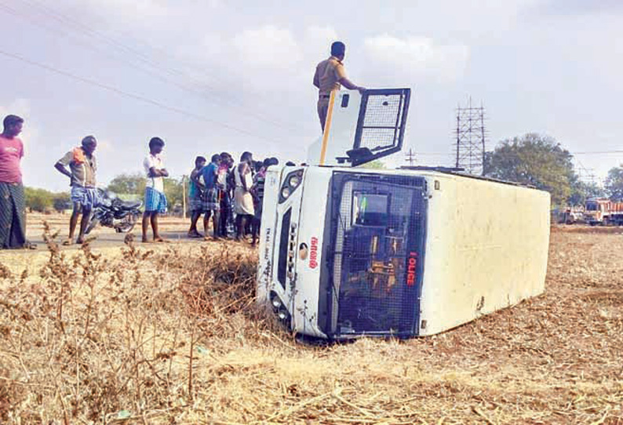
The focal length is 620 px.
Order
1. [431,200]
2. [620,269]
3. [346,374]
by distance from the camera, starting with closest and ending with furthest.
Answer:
[346,374], [431,200], [620,269]

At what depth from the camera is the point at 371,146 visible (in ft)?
23.1

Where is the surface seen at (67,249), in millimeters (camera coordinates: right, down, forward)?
(-2914, 444, 7430)

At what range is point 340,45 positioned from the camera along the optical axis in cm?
781

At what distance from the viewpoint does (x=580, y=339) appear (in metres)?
5.56

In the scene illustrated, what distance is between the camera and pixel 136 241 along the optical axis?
9406mm

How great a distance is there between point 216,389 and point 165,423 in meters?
0.46

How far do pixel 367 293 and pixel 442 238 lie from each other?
2.60ft

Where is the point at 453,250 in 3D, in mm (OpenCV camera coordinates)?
(1254, 337, 5520)

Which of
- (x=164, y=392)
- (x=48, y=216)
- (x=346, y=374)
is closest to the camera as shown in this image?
(x=164, y=392)

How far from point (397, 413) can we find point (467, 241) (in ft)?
8.90

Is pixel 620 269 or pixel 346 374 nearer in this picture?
pixel 346 374

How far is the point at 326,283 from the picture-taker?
530cm

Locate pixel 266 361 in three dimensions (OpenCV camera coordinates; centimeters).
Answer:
(-31, 102, 429)

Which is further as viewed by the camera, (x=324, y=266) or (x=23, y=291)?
(x=324, y=266)

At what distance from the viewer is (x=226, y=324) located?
5508 millimetres

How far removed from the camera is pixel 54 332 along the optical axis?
3.72m

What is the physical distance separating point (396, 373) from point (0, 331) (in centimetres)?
247

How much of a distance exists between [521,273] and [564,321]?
106 centimetres

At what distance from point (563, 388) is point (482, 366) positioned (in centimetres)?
81

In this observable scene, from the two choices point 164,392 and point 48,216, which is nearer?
point 164,392

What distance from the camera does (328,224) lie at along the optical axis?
5.34m

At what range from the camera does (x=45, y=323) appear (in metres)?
3.85
